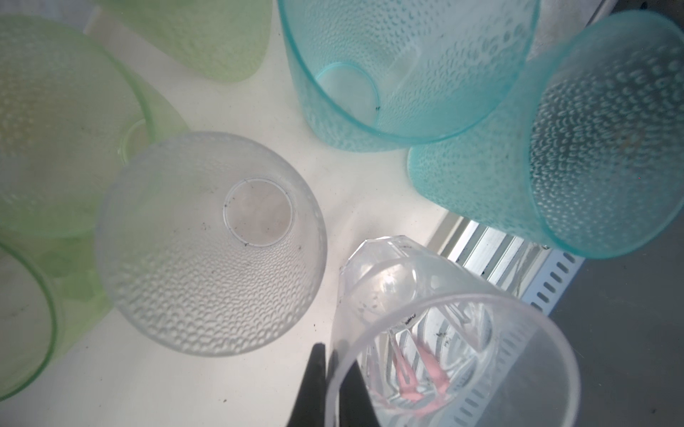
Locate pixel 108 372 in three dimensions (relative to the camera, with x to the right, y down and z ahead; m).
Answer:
(-0.171, 0.107, 0.179)

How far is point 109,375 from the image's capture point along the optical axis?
17.9 cm

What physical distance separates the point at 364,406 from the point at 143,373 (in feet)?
0.679

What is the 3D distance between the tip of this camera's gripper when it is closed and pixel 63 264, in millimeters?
122

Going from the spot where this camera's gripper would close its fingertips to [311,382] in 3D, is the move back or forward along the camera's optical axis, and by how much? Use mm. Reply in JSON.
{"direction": "back", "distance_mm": 22}

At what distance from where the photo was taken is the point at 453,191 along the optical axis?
13.0 centimetres

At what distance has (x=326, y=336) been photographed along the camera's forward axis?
203 millimetres

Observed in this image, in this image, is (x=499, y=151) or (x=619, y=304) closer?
(x=499, y=151)

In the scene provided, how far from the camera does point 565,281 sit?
0.780 ft

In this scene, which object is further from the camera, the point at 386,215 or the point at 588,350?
the point at 588,350

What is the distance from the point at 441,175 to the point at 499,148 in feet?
0.150

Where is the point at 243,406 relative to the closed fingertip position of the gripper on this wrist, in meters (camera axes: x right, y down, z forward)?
(-0.077, 0.096, 0.106)

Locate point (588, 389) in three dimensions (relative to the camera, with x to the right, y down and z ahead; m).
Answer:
(0.278, 0.175, 0.263)

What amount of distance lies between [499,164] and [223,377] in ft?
0.758

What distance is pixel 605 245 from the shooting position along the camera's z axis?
0.321ft

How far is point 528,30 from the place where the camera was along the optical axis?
0.247 feet

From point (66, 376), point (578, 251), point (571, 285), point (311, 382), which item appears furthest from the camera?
point (571, 285)

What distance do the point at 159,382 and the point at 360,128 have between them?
235mm

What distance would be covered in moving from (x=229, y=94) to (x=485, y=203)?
6.61 inches

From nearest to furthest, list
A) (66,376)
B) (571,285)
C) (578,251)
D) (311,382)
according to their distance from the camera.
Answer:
(311,382), (578,251), (66,376), (571,285)

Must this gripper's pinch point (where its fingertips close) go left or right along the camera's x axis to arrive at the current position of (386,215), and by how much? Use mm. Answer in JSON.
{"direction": "right", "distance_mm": 41}

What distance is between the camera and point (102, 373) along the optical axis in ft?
0.585

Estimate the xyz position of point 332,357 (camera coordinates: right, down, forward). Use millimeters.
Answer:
(-2, 44, 81)

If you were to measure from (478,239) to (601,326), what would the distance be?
0.590 feet

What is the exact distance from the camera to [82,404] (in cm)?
17.9

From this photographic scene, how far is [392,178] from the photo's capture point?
191mm
